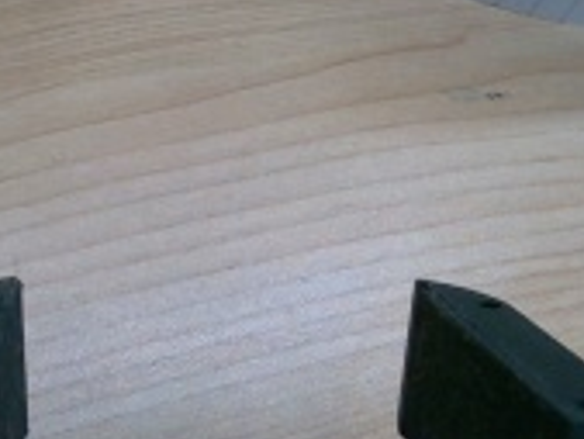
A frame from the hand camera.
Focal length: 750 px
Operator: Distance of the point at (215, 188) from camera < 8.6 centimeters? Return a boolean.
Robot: false
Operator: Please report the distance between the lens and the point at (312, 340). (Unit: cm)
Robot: 15.0 centimeters
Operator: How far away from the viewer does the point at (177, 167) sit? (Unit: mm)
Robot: 164 millimeters
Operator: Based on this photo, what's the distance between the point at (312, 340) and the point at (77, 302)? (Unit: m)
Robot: 0.047 meters
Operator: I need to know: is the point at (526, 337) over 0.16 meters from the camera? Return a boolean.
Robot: false
